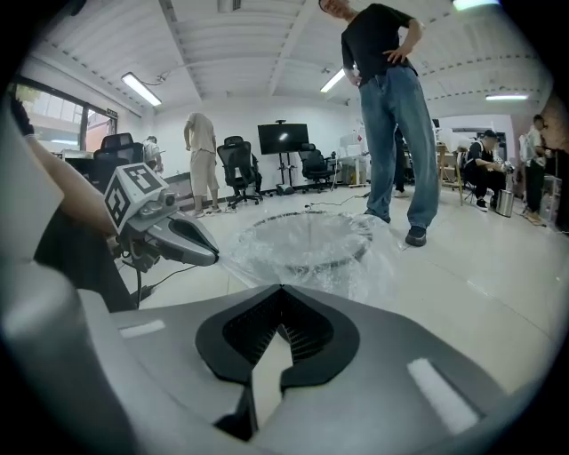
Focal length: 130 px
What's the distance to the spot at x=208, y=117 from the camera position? About 253.5 centimeters from the camera.
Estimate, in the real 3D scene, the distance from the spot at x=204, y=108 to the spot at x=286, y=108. Roughly 214.1 centimeters.
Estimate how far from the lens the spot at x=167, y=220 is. I'd estimate 17.1 centimeters.
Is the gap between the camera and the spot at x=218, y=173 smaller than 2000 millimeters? No
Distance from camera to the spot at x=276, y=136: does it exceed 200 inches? No
